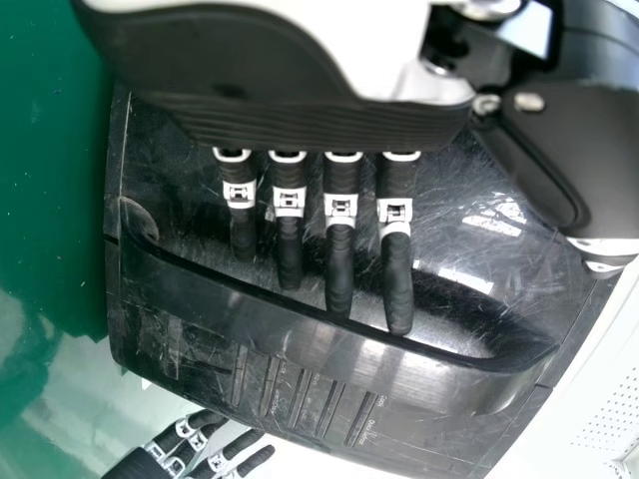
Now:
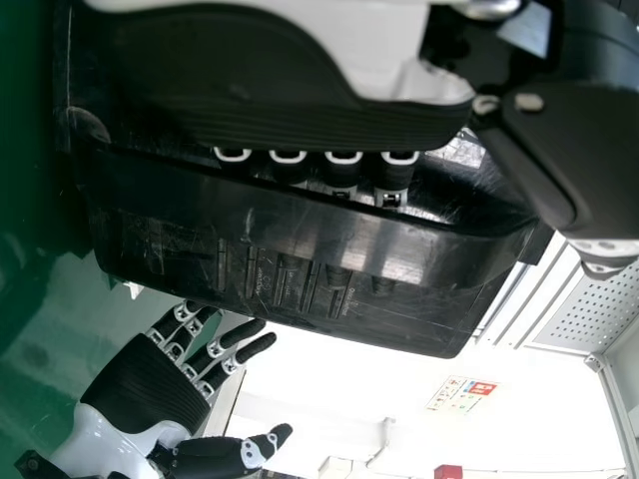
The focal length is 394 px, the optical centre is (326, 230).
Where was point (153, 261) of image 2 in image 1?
[168, 366]
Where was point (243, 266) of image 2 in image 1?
[260, 386]
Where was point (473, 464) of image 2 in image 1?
out of view
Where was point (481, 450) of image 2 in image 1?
out of view
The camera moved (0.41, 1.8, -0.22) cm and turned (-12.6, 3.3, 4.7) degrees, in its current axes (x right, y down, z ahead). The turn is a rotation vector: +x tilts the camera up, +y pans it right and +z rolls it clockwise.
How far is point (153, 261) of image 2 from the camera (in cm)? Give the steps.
Match in image 1: (168, 366)
Lens distortion: too large to triangulate
Depth ≈ 21.0 cm
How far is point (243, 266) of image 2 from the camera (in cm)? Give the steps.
Match in image 1: (260, 386)
Lens distortion: too large to triangulate
Depth ≈ 20.3 cm
